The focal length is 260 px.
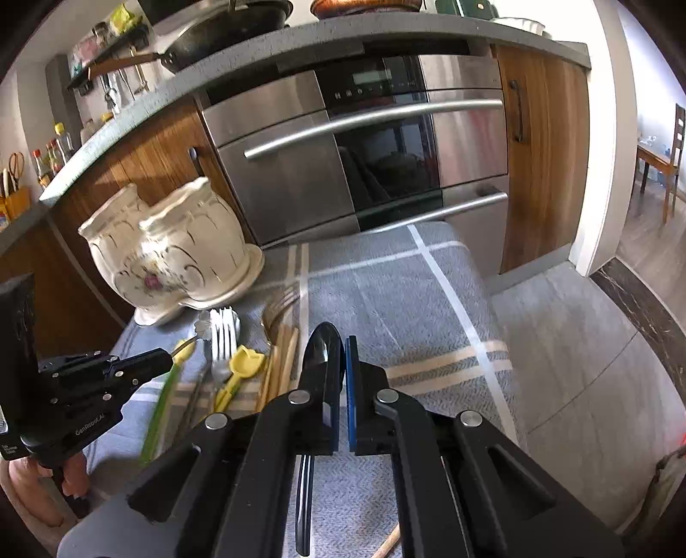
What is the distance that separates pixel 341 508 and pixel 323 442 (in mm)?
82

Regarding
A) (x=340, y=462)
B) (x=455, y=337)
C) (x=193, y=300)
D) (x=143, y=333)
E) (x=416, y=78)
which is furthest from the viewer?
(x=416, y=78)

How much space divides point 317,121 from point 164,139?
0.902 ft

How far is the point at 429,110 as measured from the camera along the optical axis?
1.191ft

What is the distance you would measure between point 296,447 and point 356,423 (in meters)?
0.019

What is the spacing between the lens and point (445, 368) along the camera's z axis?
0.148 m

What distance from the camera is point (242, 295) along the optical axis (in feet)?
0.856

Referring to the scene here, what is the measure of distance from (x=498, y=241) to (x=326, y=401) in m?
0.705

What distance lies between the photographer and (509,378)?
0.130 meters

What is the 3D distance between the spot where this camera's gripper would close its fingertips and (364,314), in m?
0.074

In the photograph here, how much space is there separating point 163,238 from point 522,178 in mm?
731

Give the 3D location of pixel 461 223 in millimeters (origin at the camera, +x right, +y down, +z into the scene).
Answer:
(281, -135, 556)

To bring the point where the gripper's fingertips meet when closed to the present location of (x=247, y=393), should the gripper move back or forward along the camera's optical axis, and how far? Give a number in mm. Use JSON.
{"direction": "forward", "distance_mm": 43}

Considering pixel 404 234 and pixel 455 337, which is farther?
pixel 404 234

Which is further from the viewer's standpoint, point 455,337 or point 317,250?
point 317,250

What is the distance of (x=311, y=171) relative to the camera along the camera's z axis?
44.1cm

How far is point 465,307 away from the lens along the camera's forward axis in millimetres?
176

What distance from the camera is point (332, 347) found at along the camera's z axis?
11.2 cm

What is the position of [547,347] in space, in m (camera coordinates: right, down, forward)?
(0.617, 0.194, 0.585)

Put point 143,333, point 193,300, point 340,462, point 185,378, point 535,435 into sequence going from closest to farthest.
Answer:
point 340,462 → point 185,378 → point 193,300 → point 143,333 → point 535,435

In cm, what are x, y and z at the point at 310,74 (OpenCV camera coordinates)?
(-4.8, -34.0, 33.3)

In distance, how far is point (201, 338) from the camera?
0.718 ft

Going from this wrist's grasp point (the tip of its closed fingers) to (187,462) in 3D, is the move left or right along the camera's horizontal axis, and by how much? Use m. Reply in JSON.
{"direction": "left", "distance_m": 0.041}

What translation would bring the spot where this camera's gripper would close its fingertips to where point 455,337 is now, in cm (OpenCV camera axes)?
(7.6, 0.1, 3.3)

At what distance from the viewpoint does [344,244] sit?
27.9cm

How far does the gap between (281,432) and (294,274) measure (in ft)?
0.689

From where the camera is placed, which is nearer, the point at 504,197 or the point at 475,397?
the point at 475,397
